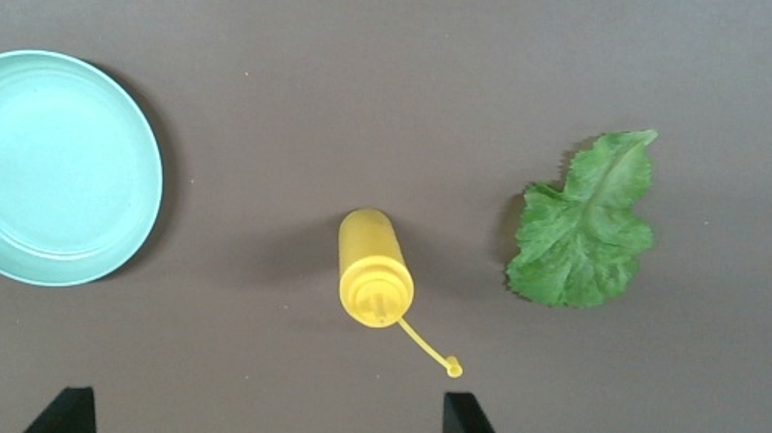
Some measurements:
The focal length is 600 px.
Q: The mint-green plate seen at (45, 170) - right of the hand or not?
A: No.
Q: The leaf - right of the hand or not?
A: Yes.
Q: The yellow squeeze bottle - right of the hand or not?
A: Yes.
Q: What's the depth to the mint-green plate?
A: Its depth is about 50.6 cm.
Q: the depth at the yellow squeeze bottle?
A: Estimated at 36.9 cm.
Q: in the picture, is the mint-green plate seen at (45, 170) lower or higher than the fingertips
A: The mint-green plate seen at (45, 170) is higher in the picture.
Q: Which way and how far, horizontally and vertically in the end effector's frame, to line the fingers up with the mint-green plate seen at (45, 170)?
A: You'd move 21.5 cm left and 3.6 cm up.
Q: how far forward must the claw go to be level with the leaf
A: 33.7 cm.
